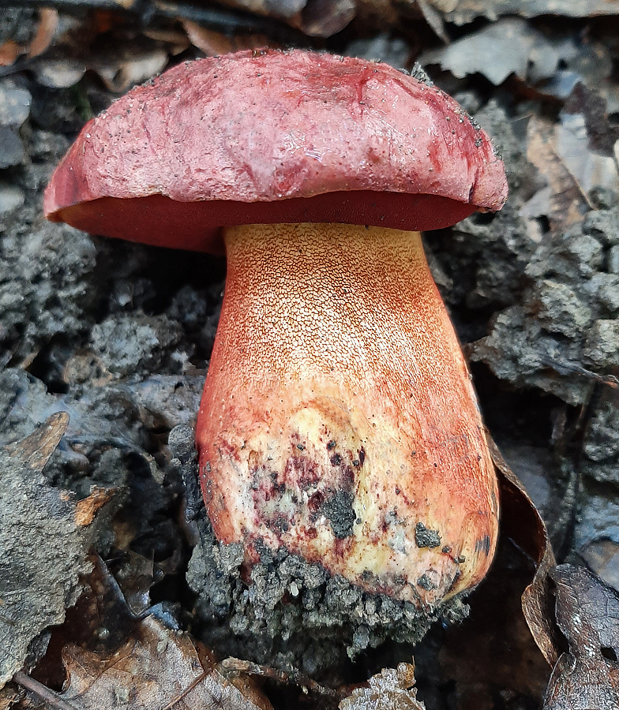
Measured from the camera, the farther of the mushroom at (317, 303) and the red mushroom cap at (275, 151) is the mushroom.
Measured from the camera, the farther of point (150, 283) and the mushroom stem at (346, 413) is point (150, 283).
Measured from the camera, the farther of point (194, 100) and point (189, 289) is point (189, 289).
